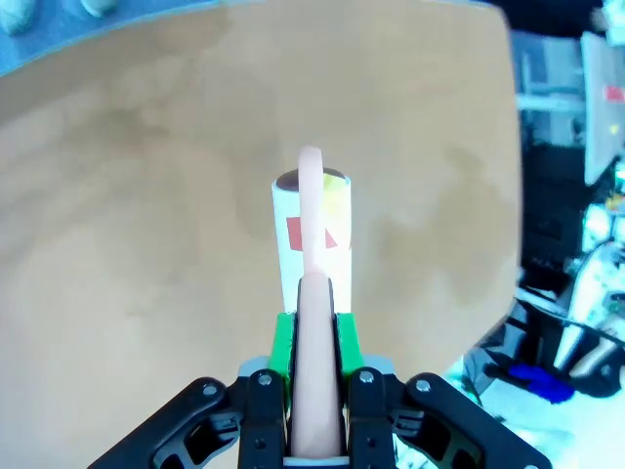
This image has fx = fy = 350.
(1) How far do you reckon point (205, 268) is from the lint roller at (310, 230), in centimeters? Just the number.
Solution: 17.1
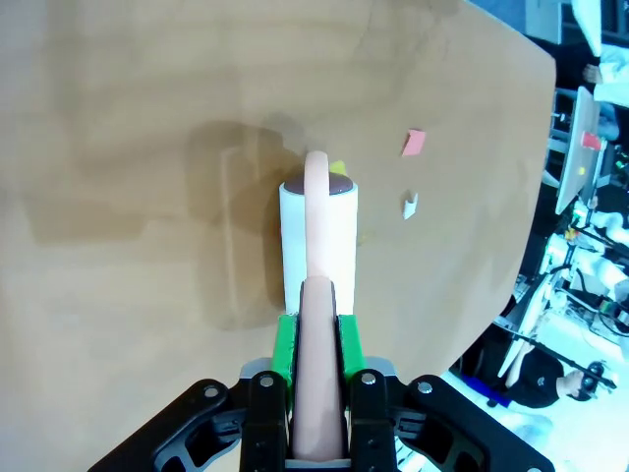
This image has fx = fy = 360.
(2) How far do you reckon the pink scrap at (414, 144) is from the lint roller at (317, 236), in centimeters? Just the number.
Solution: 18.5
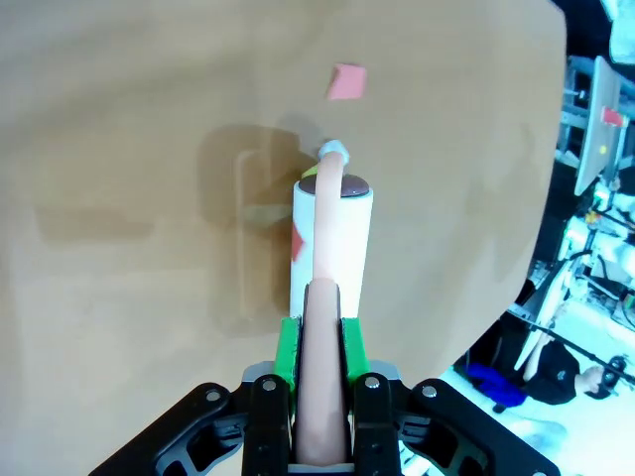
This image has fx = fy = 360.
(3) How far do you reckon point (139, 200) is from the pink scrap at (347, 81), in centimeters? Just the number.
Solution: 14.2
